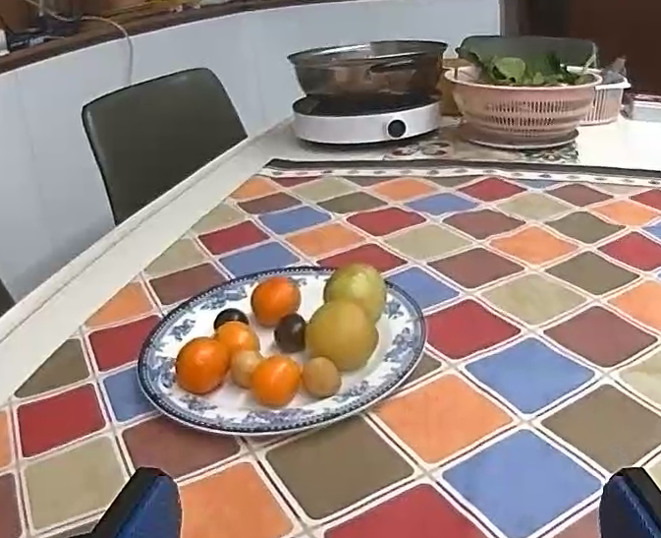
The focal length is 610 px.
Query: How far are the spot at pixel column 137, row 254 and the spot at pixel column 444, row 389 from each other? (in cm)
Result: Roughly 41.0 cm
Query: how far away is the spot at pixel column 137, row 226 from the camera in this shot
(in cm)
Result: Roughly 74.8 cm
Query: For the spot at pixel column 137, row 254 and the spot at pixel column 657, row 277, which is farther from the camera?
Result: The spot at pixel column 137, row 254
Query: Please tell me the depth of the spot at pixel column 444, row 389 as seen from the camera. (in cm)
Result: Roughly 39.2 cm
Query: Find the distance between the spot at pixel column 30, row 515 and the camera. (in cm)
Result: Roughly 32.2 cm
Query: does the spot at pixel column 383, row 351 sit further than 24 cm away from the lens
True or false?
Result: True
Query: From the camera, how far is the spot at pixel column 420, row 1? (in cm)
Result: Roughly 191.7 cm
